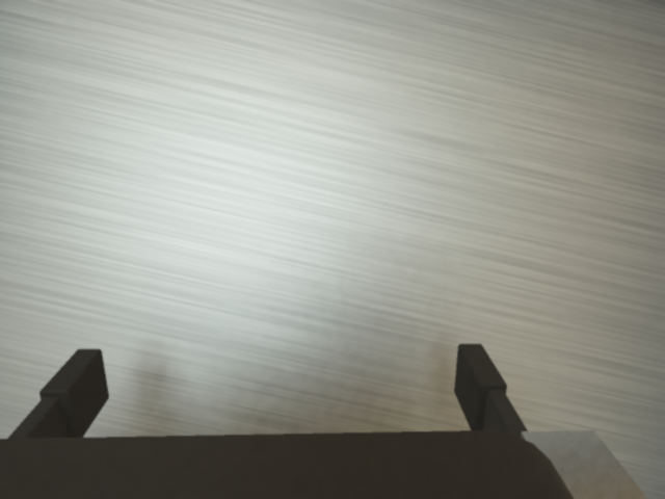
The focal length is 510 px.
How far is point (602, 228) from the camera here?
0.17m

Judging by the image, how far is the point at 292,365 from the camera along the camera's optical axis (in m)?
0.17

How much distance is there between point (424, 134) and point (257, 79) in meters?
0.06

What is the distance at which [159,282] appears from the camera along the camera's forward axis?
16.4 centimetres

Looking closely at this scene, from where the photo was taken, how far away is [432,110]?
17.1 centimetres

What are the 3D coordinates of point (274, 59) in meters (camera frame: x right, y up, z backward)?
(-0.019, 0.063, -0.169)

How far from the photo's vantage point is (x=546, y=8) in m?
0.17

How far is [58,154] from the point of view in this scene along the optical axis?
0.539ft

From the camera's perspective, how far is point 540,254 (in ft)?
0.56

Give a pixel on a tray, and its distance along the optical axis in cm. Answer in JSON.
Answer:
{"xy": [337, 213], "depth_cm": 16.8}

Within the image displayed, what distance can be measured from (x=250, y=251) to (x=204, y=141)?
0.128 ft

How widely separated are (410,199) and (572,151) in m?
0.06

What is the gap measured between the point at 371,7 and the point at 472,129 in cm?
5.3

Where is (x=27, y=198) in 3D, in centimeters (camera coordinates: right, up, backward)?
(-9.8, 1.6, -16.3)

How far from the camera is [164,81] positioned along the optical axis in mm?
167
